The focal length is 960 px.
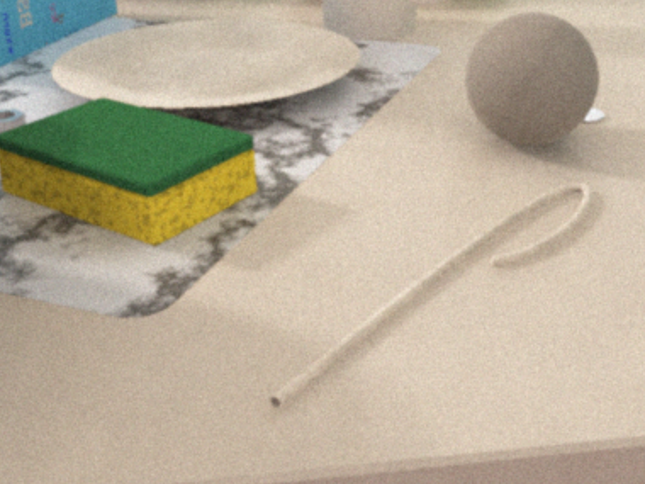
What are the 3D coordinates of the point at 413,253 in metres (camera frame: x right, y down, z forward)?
(0.037, 0.005, 0.387)

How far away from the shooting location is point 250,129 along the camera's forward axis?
51.7 centimetres

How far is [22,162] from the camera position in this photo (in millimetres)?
430

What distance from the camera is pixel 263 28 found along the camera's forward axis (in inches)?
25.85

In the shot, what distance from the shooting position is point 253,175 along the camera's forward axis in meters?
0.435

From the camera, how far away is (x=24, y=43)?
2.135 ft

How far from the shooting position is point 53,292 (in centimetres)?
36.8

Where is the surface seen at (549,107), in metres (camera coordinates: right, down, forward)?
(0.108, -0.064, 0.449)

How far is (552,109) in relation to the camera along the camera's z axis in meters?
0.449

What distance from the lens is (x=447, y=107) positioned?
0.540 m
